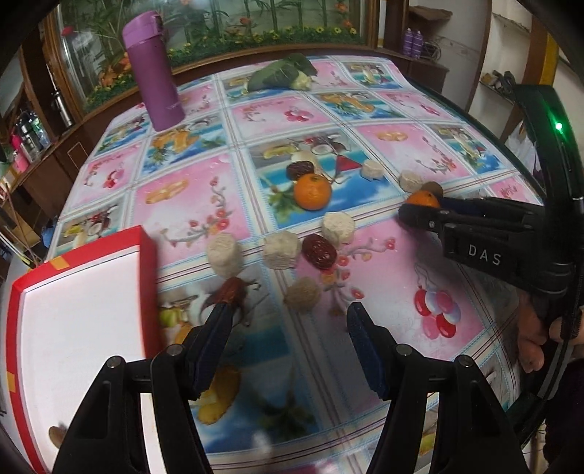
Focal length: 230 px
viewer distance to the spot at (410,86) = 41 centimeters
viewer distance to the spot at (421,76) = 96 centimeters
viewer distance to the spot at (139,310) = 12 centimeters
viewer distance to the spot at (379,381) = 7 centimeters
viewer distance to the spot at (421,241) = 17 centimeters
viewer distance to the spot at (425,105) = 34 centimeters
